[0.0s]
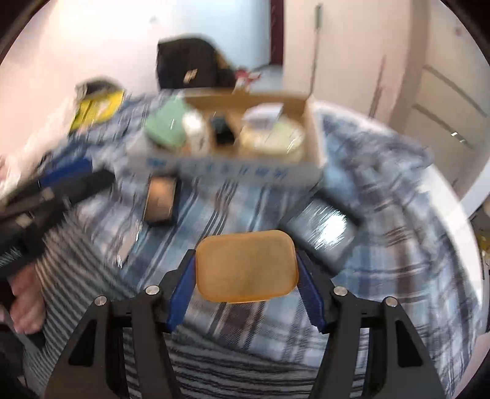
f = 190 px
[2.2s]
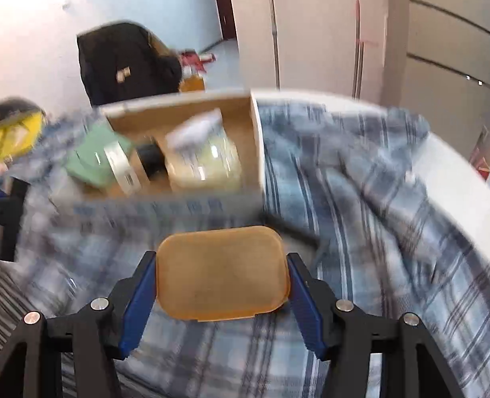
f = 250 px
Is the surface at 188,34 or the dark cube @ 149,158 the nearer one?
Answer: dark cube @ 149,158
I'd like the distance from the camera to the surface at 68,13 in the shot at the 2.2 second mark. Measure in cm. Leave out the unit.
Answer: 112.1
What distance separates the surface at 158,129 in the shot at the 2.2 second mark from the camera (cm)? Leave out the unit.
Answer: 34.5
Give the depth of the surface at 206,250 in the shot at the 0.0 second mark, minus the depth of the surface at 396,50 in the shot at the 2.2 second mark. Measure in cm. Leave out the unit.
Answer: -73.9
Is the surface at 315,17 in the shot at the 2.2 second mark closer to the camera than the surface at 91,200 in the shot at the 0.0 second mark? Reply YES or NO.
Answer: NO
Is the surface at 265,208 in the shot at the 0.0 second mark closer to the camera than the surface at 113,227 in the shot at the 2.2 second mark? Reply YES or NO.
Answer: YES
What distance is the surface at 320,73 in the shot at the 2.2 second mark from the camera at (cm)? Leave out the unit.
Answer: 132.2
